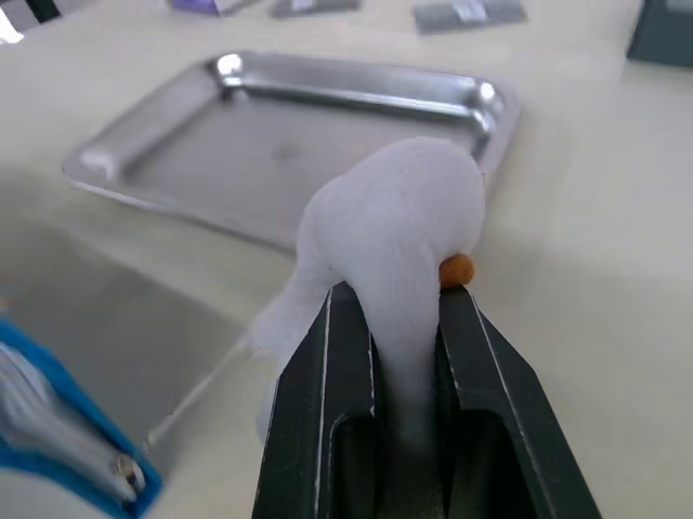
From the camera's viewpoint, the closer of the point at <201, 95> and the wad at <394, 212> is the wad at <394, 212>.
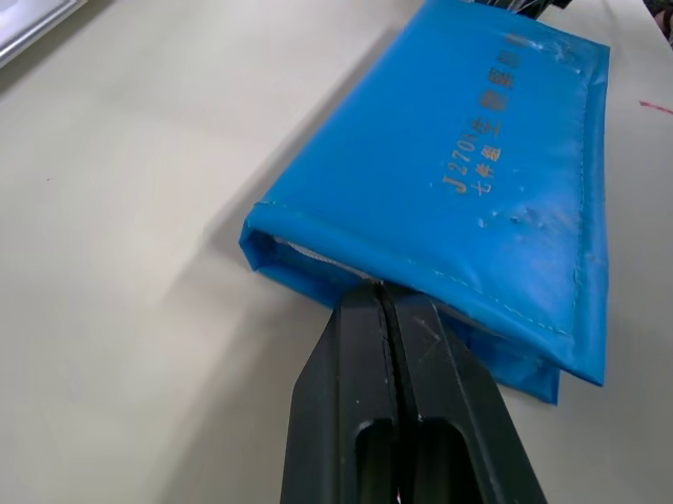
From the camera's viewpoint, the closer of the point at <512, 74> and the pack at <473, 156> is the pack at <473, 156>.
